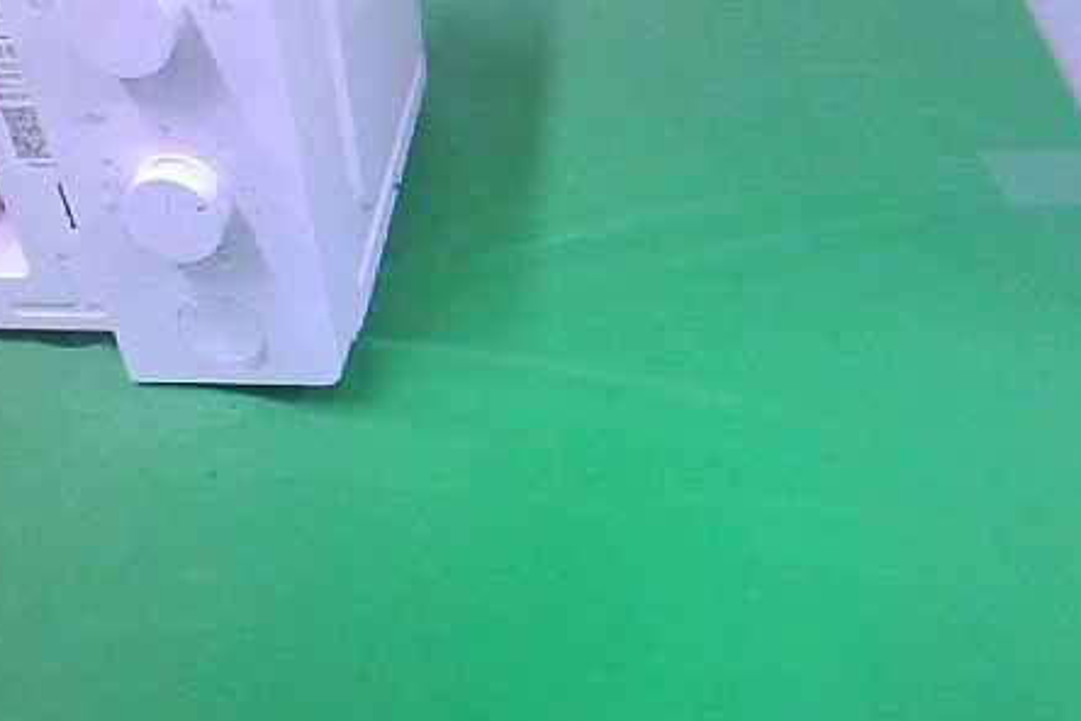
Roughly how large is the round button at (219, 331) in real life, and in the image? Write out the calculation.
Actual span ≈ 3.4 cm
Endpoints: (181, 331), (264, 331)
Apparent span = 264 − 181 = 83 px
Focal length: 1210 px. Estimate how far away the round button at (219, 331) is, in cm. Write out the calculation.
Depth = focal length × actual span ÷ apparent span = 1210 × 3.4 ÷ 83 = 49.6 cm
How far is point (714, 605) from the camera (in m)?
0.46
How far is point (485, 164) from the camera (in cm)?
67.9
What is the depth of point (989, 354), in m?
0.56
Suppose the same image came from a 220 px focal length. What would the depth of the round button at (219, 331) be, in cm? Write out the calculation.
Depth = focal length × actual span ÷ apparent span = 220 × 3.4 ÷ 83 = 9.0 cm
